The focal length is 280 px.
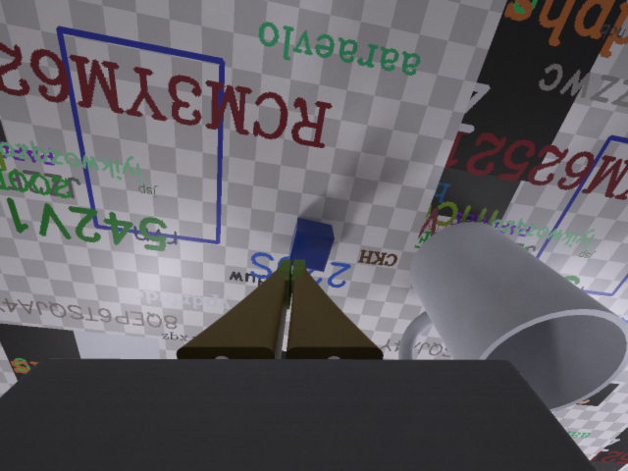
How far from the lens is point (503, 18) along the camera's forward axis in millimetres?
138

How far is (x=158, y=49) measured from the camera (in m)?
0.140

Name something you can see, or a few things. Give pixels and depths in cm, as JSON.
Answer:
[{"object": "block", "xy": [311, 243], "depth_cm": 16.6}, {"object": "mug", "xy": [508, 298], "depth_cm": 12.7}]

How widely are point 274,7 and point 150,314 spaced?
0.215 metres

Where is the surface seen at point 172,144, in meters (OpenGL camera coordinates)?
(-0.080, 0.051, -0.161)

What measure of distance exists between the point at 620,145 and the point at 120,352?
378 mm

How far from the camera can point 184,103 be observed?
152 mm

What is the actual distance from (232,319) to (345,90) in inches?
4.98

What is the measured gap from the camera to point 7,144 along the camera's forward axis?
15.8 centimetres

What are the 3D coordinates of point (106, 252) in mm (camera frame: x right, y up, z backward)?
(-140, -12, -191)

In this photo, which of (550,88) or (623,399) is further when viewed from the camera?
(623,399)

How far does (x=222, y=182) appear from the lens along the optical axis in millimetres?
171

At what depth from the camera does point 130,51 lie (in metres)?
0.140

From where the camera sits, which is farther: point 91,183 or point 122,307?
point 122,307

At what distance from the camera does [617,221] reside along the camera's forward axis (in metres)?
0.191

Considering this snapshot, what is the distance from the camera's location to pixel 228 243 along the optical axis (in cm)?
19.0

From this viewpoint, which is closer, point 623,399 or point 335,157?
point 335,157
